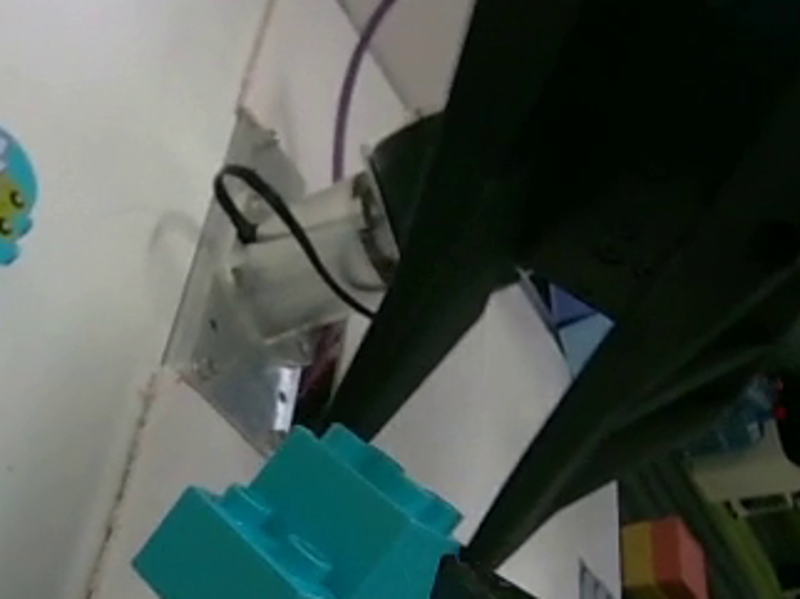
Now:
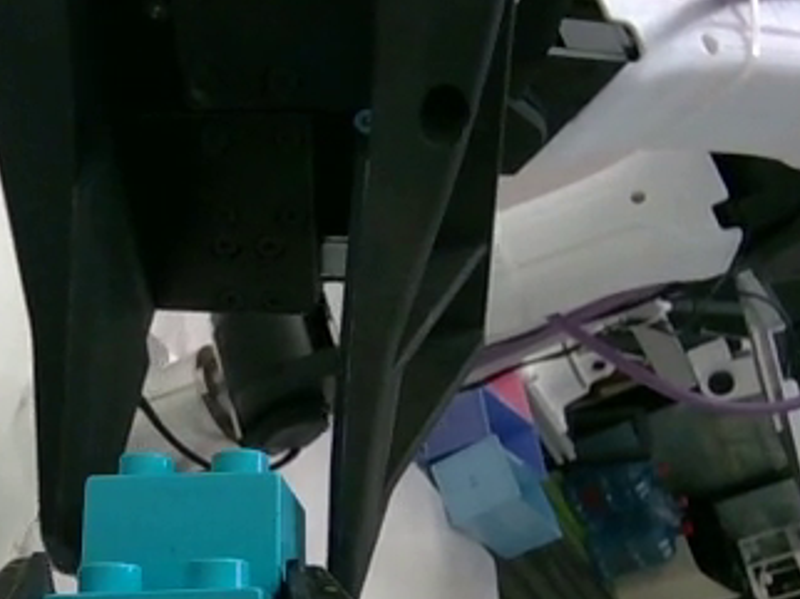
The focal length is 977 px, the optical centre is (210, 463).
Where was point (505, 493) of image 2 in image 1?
hidden
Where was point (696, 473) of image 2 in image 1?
[797, 356]
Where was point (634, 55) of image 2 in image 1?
out of view
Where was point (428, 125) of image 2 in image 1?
moved
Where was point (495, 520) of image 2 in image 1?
hidden
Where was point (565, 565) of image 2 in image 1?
hidden
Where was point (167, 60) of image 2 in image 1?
out of view
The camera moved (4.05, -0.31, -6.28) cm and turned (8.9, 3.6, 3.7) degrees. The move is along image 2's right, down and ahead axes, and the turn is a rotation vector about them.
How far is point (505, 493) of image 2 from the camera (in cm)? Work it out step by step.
Match in image 1: hidden, so can't triangulate
Depth by eye ~ 102.2 cm
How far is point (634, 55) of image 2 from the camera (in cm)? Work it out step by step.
Match in image 1: out of view, so can't triangulate
Depth by eye ~ 30.7 cm
